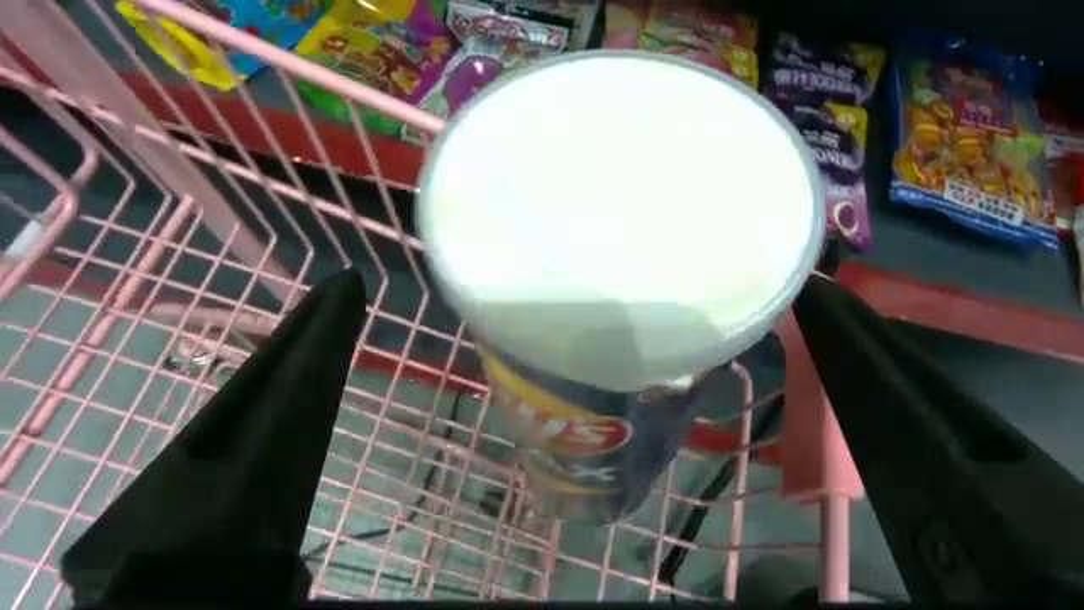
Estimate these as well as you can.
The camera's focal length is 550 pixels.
1. What's the white lid's width?
2.6 inches
2. Say the depth of the white lid.
3.7 inches
